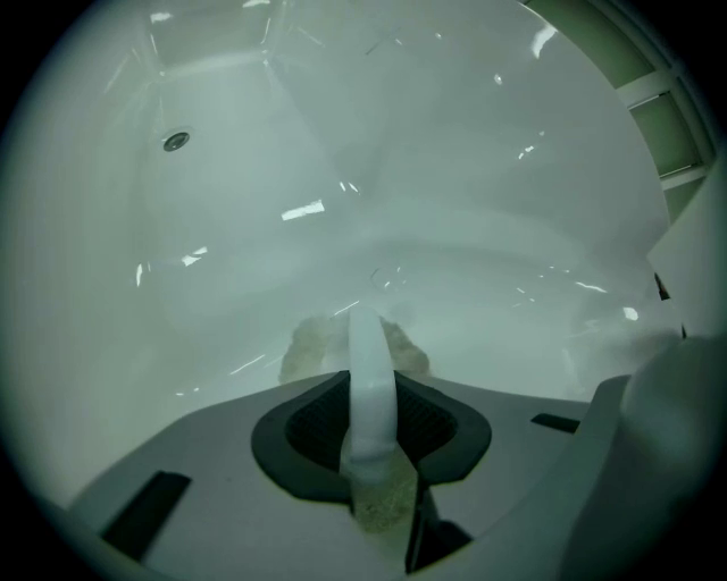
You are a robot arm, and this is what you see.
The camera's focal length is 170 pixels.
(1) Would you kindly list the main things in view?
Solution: White tub, drain, gripper, curved white object with beige material
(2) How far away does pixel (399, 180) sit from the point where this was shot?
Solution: 0.270 metres.
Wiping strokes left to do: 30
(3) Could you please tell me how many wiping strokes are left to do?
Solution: There are 30 wiping strokes left to do.
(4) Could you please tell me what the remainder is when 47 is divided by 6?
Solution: The remainder is 5
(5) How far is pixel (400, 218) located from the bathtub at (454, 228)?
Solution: 0.098 metres.
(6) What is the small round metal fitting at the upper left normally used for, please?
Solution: Letting water drain out
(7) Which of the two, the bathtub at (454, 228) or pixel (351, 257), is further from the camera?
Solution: Pixel (351, 257).
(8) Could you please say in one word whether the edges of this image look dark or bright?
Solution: Dark
